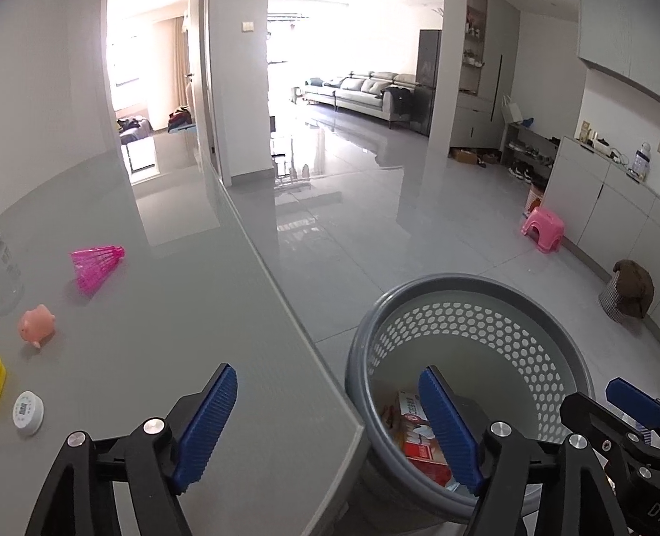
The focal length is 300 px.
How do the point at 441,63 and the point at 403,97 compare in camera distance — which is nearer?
the point at 441,63

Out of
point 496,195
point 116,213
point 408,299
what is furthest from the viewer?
point 496,195

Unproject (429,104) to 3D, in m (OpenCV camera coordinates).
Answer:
(1.405, -2.348, 3.551)

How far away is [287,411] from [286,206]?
6.275 ft

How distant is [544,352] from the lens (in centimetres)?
27.3

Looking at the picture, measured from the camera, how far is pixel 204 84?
1880mm

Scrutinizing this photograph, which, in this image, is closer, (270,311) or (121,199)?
(270,311)

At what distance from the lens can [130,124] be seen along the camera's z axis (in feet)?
10.039

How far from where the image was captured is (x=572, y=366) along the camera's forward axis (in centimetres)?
22.9

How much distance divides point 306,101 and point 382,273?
5.838 meters

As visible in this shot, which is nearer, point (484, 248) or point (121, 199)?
point (121, 199)

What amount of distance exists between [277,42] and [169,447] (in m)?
6.994

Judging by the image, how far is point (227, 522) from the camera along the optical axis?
112 millimetres

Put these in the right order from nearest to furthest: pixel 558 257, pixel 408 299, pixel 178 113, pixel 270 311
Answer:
pixel 270 311 < pixel 408 299 < pixel 558 257 < pixel 178 113

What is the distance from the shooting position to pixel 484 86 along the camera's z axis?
276.0cm

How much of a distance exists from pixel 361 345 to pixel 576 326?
5.441 ft

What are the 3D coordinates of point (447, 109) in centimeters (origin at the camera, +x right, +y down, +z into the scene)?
(136.4, -188.3, 289.2)

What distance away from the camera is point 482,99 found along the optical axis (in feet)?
9.398

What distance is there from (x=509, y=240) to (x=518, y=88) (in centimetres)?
279.7

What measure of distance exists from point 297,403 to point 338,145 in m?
3.405

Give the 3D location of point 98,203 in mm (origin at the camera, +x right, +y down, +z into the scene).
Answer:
(-453, -139, 437)

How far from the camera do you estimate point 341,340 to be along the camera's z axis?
1.133m

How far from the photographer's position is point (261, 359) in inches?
8.07
